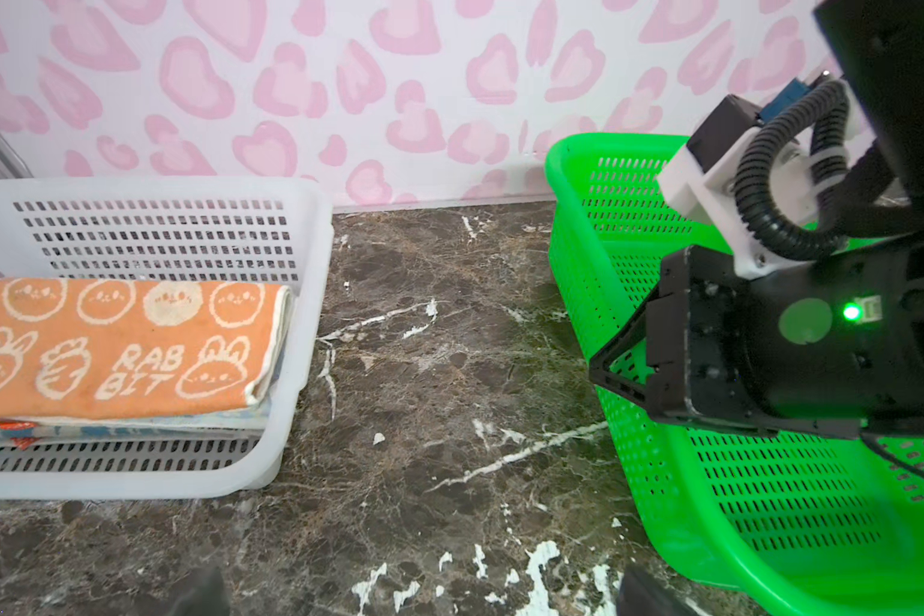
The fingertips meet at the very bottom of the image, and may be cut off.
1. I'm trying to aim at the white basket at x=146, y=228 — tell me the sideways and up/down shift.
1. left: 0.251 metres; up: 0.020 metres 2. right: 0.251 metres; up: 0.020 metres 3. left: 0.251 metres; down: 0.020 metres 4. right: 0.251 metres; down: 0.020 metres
1.
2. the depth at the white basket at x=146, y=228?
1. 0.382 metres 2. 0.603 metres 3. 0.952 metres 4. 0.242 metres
1.
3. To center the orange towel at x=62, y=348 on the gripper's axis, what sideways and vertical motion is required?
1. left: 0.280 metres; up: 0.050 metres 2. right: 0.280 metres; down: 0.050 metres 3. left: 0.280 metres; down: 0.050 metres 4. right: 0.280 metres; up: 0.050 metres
3.
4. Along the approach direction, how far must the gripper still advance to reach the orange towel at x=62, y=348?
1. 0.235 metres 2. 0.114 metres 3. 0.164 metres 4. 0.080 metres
1.
